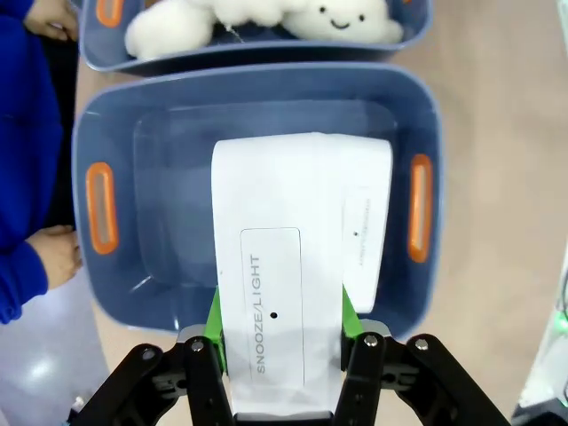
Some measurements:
(1) 36 centimetres — is the spot at (193, 104) closer than that to the camera?
Solution: yes
(2) Could you estimate how far the spot at (224, 74) is from the camera, in centimeters? Just the number.
Solution: 20.4
(3) Depth to the spot at (560, 211), please. [centimeters] Just the number.
Solution: 27.5
(4) How far away does the spot at (384, 142) sit from the point where this was shot, in centimeters? Just the number.
Solution: 21.7
(5) In three-dimensional space, how far apart are the spot at (384, 142) and the spot at (193, 104), in centimeters? Just the number.
Solution: 17.7
(6) Is the spot at (348, 406) less than 3.8 centimetres away from where the picture was taken?
Solution: no
(7) i need the depth for the spot at (465, 44)
[centimeters] Just the number.
Solution: 25.8
(8) Estimate depth: the spot at (55, 177). [centimeters] Just the number.
Solution: 41.7
